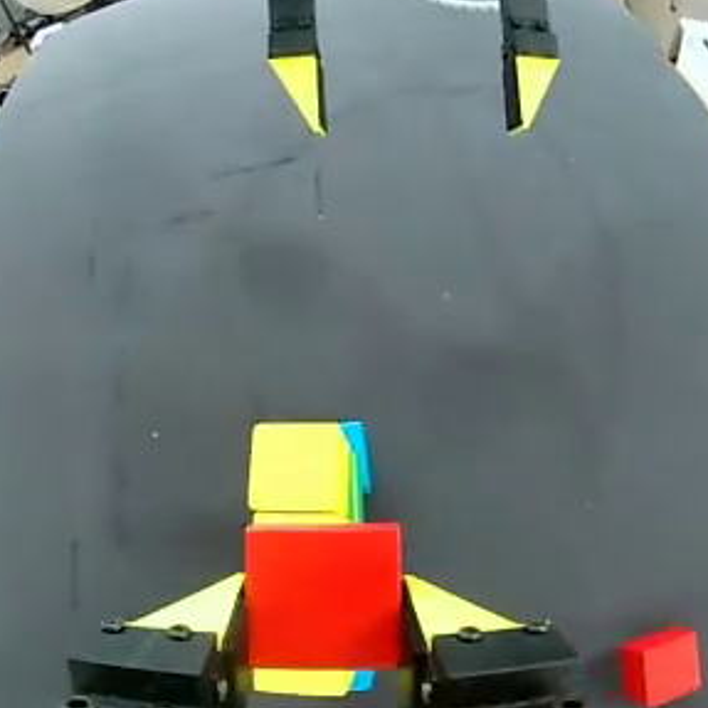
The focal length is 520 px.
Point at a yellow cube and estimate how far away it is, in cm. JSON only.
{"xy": [302, 462], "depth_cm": 17.5}
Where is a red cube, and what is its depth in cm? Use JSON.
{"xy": [324, 585], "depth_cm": 9.8}
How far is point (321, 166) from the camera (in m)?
0.330
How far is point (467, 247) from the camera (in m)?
0.294
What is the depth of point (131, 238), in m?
0.335
